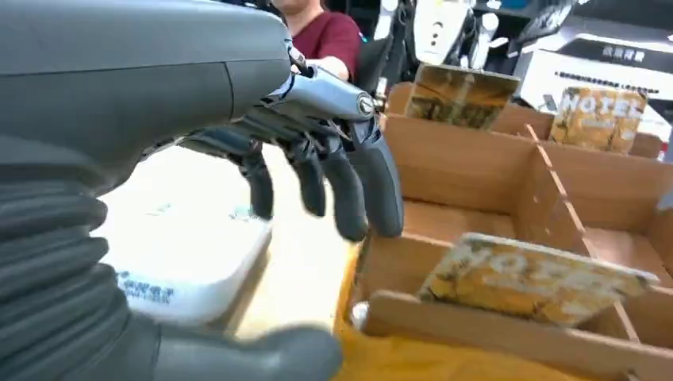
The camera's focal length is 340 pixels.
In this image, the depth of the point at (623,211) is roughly 22 cm.
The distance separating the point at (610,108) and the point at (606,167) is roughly 4 cm.
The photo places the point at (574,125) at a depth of 22 cm.
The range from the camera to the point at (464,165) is 22 cm.
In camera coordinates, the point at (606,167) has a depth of 21 cm.
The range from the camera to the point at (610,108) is 21 cm.
